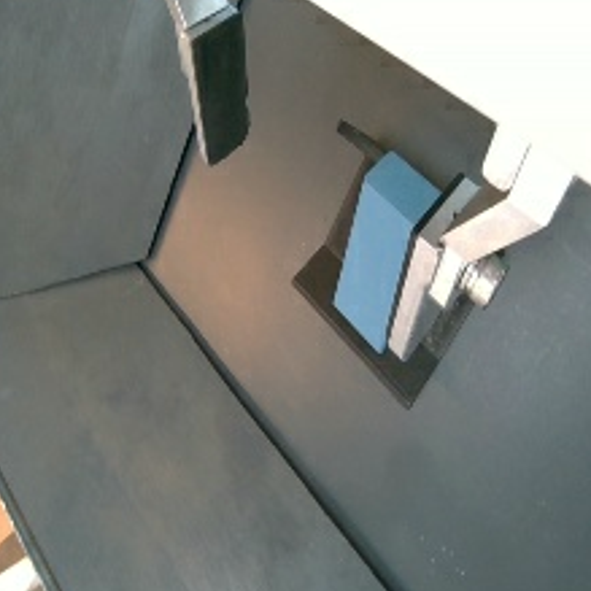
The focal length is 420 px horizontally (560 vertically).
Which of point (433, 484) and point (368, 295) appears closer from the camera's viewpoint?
point (368, 295)

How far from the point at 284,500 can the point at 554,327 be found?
245mm

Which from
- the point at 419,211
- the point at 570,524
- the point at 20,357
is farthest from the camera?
the point at 20,357

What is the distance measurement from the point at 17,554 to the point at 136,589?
44.6 cm

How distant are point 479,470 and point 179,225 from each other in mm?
335

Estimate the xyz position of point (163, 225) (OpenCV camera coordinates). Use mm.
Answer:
(-146, -58, 464)

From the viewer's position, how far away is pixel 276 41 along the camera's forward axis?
1.247 ft

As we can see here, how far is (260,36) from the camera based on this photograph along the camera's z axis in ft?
1.27

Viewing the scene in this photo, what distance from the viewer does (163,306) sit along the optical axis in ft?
1.51

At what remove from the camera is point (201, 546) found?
368 millimetres

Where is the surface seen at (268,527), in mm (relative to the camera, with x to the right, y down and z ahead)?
(-24, 157, 375)

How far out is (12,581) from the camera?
15.38 inches

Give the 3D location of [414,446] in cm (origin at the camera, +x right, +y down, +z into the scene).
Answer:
(9.8, 9.4, 34.8)

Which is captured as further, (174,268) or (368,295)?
(174,268)

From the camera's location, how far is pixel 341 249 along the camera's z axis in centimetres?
35.9

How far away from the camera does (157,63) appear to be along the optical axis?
0.40 metres

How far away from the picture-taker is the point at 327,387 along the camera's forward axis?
1.254ft

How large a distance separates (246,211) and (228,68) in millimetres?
266

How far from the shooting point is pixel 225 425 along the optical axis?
16.14 inches

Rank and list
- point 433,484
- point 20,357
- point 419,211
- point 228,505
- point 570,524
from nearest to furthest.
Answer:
1. point 419,211
2. point 570,524
3. point 433,484
4. point 228,505
5. point 20,357

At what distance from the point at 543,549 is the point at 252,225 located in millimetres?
311

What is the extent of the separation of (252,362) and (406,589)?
0.676 feet

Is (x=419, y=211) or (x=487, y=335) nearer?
(x=419, y=211)
